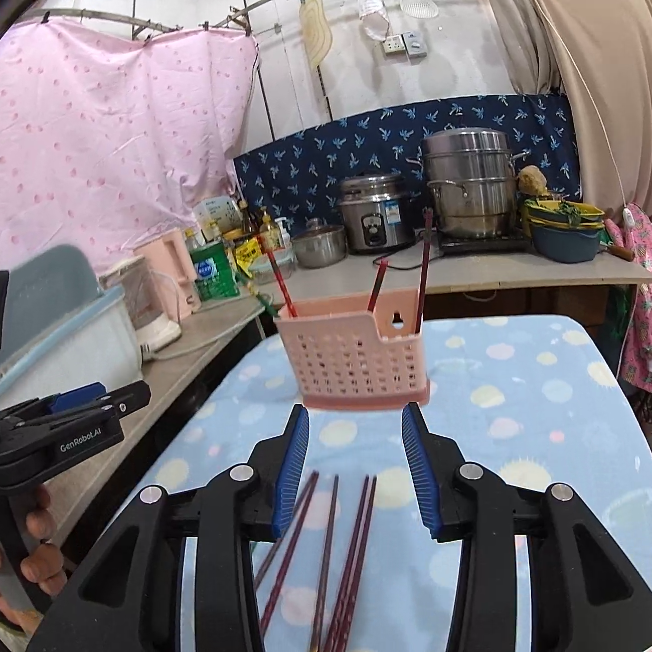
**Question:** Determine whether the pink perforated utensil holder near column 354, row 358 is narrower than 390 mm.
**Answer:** yes

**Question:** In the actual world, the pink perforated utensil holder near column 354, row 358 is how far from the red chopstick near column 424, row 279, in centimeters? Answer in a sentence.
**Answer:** The pink perforated utensil holder near column 354, row 358 and the red chopstick near column 424, row 279 are 12.9 cm apart.

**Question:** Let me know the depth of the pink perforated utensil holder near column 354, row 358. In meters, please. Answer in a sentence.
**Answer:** The range from the camera to the pink perforated utensil holder near column 354, row 358 is 0.385 m.

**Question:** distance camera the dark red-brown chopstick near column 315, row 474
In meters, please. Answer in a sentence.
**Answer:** The dark red-brown chopstick near column 315, row 474 has a depth from the camera of 0.335 m.

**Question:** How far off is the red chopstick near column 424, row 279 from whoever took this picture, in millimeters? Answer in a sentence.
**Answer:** The z-distance from the camera to the red chopstick near column 424, row 279 is 365 mm.

